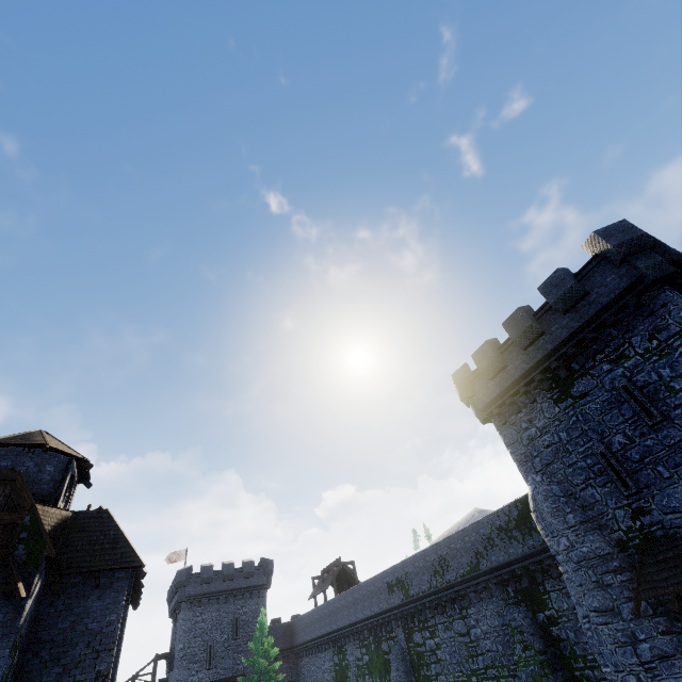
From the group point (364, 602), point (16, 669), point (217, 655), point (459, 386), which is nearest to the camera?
point (16, 669)

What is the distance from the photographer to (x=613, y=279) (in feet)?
47.0

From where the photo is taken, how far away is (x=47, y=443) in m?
17.2

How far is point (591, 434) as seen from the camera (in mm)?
14547

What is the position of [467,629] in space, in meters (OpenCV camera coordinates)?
(8.09, 18.48, 21.86)

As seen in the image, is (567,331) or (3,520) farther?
(567,331)

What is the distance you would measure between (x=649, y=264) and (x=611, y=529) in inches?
412

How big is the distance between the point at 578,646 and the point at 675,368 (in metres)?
14.3

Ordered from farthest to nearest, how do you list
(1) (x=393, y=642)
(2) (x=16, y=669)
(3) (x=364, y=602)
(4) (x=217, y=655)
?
(4) (x=217, y=655) → (3) (x=364, y=602) → (1) (x=393, y=642) → (2) (x=16, y=669)

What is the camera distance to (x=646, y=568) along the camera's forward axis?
1190 centimetres

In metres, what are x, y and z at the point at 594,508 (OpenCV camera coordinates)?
(10.42, 6.91, 14.04)

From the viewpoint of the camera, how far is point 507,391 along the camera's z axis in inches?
710

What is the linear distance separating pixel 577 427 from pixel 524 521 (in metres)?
7.49

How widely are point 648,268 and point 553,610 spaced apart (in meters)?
17.3

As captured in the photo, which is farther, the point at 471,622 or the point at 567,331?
the point at 471,622

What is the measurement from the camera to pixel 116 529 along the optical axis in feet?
54.5

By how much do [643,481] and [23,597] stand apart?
70.8 feet

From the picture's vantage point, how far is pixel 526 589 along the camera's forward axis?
62.1ft

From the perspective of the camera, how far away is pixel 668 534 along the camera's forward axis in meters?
11.9

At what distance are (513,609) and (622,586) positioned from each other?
9047 mm

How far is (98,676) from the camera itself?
12.8 metres

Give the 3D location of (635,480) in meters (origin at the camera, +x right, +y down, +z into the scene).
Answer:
(11.21, 5.29, 12.98)

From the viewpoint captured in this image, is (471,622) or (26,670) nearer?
(26,670)
